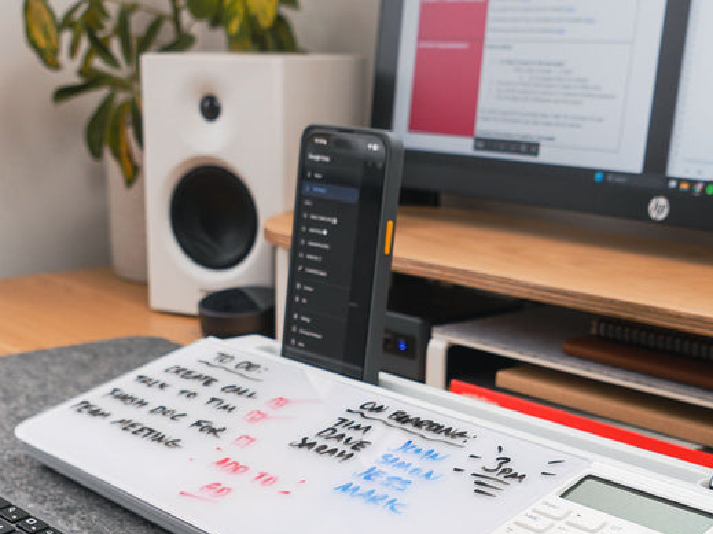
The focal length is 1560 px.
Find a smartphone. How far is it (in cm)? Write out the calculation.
Position in the image: (342, 249)
Edge pixels: (331, 369), (351, 131)
Size in pixels = √((351 − 331)² + (369 − 131)²) = 239 px
Actual size ≈ 13.2 cm
Distance from the camera = focal length × actual size / size in pixels = 1560 × 13.2 / 239 = 86.2 cm
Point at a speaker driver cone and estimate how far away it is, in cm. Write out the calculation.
Position in the image: (213, 217)
Edge pixels: (199, 166), (228, 268)
Size in pixels = √((228 − 199)² + (268 − 166)²) = 106 px
Actual size ≈ 9.1 cm
Distance from the camera = focal length × actual size / size in pixels = 1560 × 9.1 / 106 = 133.9 cm
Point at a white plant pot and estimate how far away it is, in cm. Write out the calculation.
Position in the image: (127, 224)
Edge pixels: (111, 158), (133, 280)
Size in pixels = √((133 − 111)² + (280 − 158)²) = 124 px
Actual size ≈ 11.9 cm
Distance from the camera = focal length × actual size / size in pixels = 1560 × 11.9 / 124 = 149.7 cm
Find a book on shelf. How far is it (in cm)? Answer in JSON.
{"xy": [651, 411], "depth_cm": 93.9}
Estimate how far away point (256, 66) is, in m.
1.243
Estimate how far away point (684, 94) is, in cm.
104.2
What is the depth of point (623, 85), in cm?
107.6
